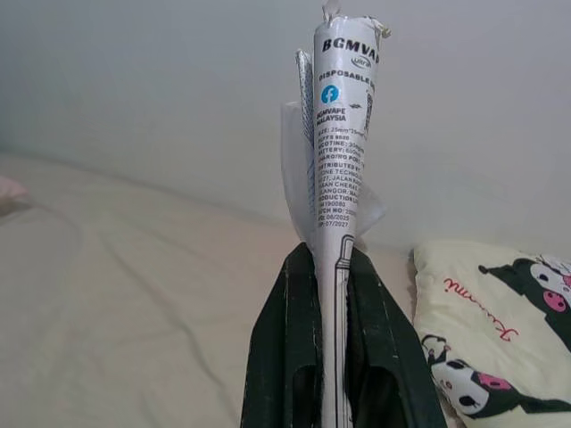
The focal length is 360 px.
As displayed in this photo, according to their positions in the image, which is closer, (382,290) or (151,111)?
(382,290)

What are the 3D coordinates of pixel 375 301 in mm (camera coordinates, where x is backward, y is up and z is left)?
(-76, -19, -19)

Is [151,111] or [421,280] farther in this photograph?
[151,111]

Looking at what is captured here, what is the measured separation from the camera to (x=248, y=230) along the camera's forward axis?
36.04 inches

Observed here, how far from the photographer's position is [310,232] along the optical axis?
9.8 cm

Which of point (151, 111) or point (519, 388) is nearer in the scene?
point (519, 388)

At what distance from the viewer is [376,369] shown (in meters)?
0.064

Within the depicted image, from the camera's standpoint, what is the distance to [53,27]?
2.924ft

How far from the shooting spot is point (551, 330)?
0.671 metres

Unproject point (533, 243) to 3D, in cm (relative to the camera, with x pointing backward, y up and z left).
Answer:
(-84.9, -8.1, -59.0)

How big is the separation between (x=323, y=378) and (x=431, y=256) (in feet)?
2.587

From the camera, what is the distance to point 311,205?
0.328 feet

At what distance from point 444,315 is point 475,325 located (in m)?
0.055

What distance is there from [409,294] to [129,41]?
880mm

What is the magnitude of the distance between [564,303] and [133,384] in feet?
2.644

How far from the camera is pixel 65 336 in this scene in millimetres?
564

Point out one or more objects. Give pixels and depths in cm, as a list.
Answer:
- flat white printed packet (344, 117): 9.3 cm

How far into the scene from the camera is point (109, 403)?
484 mm
